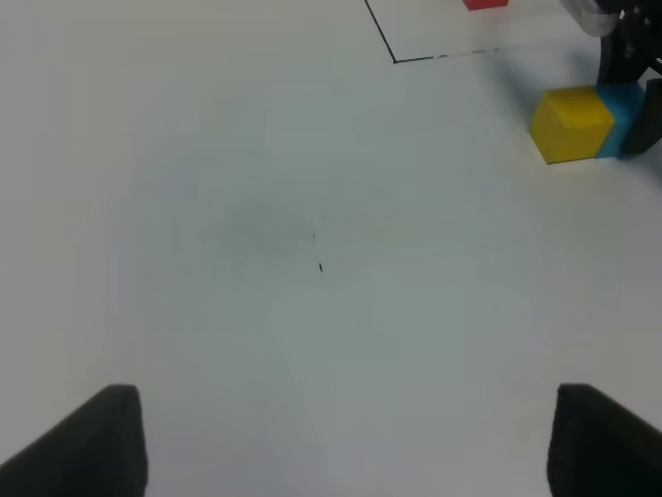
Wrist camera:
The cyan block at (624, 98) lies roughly 41.5 centimetres from the fingertips.
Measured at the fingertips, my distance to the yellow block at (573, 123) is 37.9 centimetres.
